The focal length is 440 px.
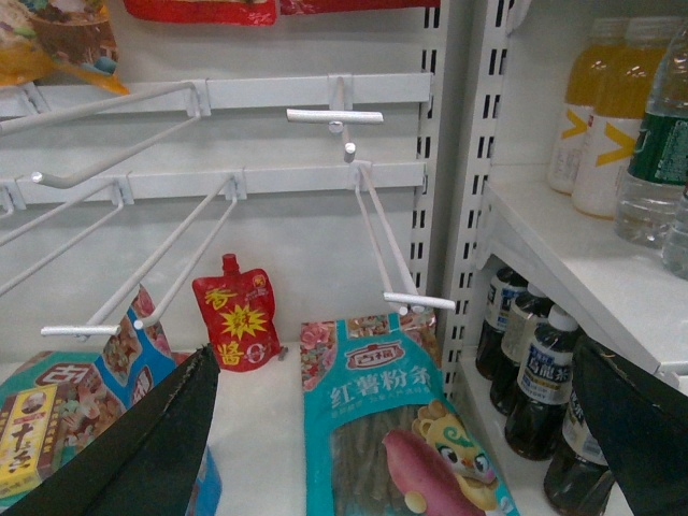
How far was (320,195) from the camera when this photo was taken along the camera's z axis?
54.3cm

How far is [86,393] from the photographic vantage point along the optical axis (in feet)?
0.935

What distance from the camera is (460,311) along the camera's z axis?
65.8 cm

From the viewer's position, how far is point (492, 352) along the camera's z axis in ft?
2.010

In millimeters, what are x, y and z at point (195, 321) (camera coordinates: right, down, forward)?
(-225, 75, 613)

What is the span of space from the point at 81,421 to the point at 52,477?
0.266 meters

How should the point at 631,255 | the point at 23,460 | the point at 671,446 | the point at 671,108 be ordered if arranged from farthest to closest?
the point at 631,255 > the point at 671,108 > the point at 23,460 > the point at 671,446

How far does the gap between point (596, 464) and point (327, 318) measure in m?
0.373

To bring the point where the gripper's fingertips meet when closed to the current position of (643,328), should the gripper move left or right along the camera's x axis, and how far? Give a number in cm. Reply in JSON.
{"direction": "right", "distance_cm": 18.5}

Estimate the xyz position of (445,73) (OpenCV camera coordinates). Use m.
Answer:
(0.110, -0.234, 0.513)

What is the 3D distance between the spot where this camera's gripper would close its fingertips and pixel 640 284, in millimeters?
320

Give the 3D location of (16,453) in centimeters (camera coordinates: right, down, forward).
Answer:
(-23.1, 12.6, 29.4)

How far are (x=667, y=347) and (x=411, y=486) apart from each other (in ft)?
0.798

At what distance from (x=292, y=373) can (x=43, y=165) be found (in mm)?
392

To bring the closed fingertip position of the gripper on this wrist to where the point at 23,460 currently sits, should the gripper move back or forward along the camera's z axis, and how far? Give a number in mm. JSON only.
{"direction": "forward", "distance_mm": 187}

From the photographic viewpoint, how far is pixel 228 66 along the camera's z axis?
0.451 metres

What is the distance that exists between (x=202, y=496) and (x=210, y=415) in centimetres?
37.3

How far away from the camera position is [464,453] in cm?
43.5

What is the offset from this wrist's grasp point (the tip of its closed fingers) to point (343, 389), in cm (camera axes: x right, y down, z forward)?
(-2.1, 12.4, 42.2)

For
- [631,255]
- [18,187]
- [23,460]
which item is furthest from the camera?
[18,187]

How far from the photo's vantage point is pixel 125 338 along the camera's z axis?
0.334 m

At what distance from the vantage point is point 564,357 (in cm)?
44.6

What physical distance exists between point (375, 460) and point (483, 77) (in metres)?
0.436

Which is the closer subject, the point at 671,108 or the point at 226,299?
the point at 671,108

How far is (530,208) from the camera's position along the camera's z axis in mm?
474

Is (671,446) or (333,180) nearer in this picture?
(671,446)

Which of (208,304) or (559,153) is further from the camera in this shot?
(208,304)
